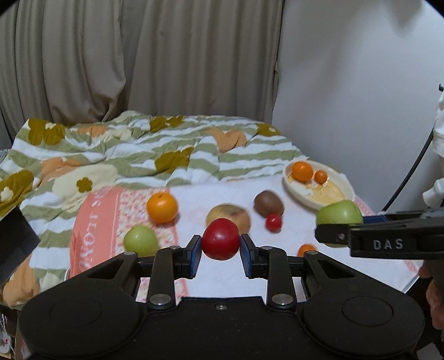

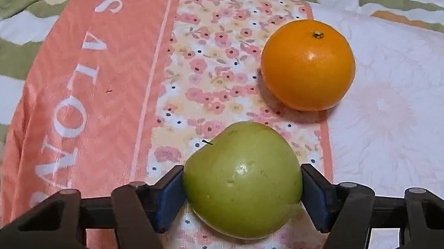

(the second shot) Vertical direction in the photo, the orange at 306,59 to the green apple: down.
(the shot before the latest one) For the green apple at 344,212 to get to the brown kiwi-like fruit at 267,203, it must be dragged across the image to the left.
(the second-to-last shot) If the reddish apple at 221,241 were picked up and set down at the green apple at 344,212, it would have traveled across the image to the right.
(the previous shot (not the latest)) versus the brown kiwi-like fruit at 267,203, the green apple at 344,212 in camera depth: closer
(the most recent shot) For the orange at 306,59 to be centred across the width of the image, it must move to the left.
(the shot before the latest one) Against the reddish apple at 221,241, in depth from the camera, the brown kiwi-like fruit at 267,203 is farther.
